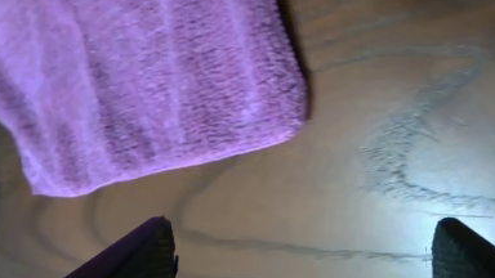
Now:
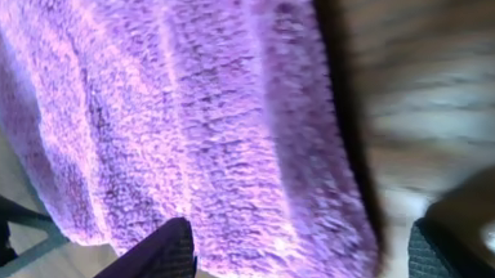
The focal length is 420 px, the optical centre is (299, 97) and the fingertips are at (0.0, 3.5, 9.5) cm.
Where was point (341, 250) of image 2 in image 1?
[284, 88]
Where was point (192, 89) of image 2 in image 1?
[182, 15]
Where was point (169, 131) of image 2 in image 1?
[161, 60]
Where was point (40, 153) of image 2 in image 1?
[30, 124]
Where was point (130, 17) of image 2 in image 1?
out of view
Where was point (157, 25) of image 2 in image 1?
out of view
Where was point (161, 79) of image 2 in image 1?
[155, 22]
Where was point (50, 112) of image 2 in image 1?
[50, 77]
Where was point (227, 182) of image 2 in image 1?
[206, 80]
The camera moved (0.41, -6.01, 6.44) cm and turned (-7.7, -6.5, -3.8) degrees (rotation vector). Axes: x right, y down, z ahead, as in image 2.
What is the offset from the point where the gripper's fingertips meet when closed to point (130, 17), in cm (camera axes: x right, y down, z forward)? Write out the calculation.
Same point in image 1: out of view, so can't triangulate
Estimated depth ~ 14.5 cm
Right of the camera = (x - centre x) * depth / focal length = (130 - 299) * 14.5 / 420 = -5.8 cm
Down from the camera = (y - centre y) * depth / focal length = (17 - 97) * 14.5 / 420 = -2.8 cm
From the fingertips = (right, down, depth) - fingertips = (-5.8, -2.8, 14.5) - (0.0, 3.5, 9.5) = (-5.8, -6.3, 5.0) cm
Between the fingers? no
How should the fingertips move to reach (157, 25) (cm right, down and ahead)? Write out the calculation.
Same point in image 1: out of view, so can't triangulate
Estimated depth ~ 13.6 cm
Right of the camera = (x - centre x) * depth / focal length = (157 - 299) * 13.6 / 420 = -4.6 cm
Down from the camera = (y - centre y) * depth / focal length = (25 - 97) * 13.6 / 420 = -2.3 cm
From the fingertips = (right, down, depth) - fingertips = (-4.6, -2.3, 13.6) - (0.0, 3.5, 9.5) = (-4.6, -5.8, 4.1) cm
Between the fingers? no
